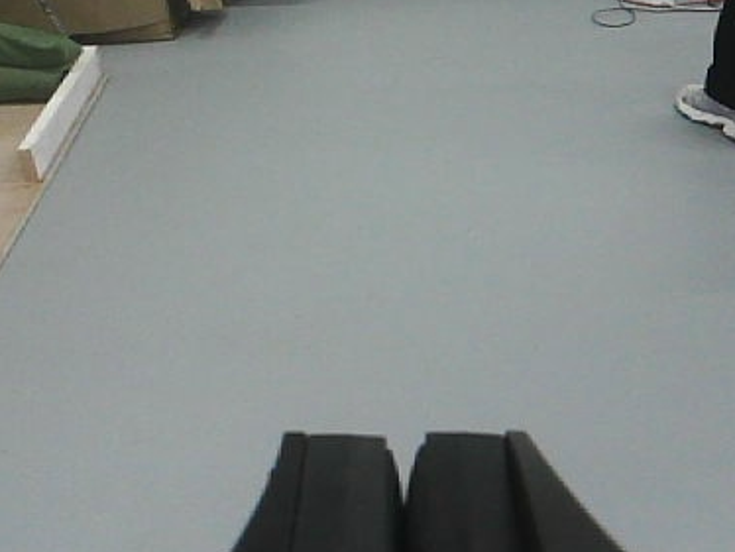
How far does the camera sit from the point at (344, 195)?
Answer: Approximately 212 centimetres.
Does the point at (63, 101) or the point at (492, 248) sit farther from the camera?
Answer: The point at (63, 101) is the more distant one.
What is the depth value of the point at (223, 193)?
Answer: The camera is 215 centimetres from the point at (223, 193).
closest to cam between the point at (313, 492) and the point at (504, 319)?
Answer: I'd say the point at (313, 492).
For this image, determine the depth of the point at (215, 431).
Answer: It's about 150 centimetres away.
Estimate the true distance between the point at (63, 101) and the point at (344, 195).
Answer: Somewhere around 79 centimetres.
